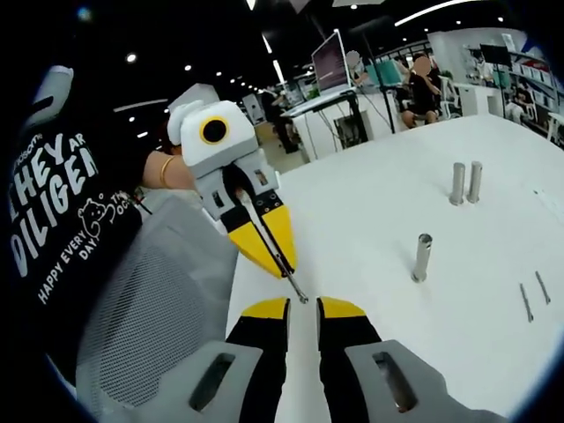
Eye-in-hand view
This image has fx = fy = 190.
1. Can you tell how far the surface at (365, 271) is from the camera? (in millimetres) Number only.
206
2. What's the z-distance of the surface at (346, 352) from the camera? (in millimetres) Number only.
53
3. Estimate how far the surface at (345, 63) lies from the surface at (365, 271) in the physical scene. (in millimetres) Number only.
654
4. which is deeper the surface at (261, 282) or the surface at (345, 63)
surface at (345, 63)
